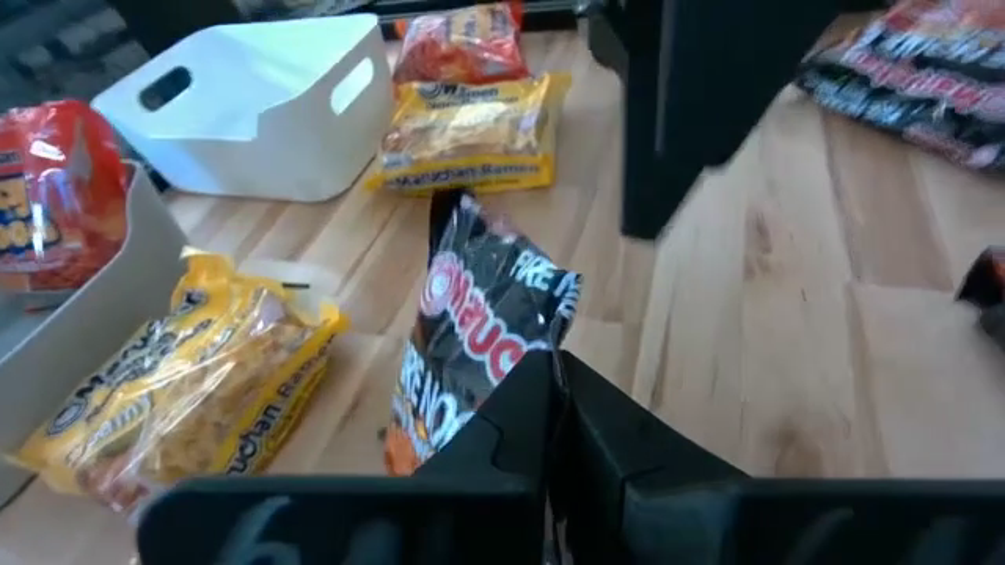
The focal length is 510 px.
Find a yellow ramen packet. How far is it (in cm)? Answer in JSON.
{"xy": [468, 138], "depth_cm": 33.3}
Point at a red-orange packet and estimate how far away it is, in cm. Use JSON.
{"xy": [60, 162], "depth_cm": 27.0}
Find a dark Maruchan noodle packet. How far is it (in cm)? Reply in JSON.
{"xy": [476, 308], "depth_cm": 13.9}
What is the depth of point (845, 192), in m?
0.284
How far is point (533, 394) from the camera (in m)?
0.082
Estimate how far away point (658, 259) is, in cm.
27.6
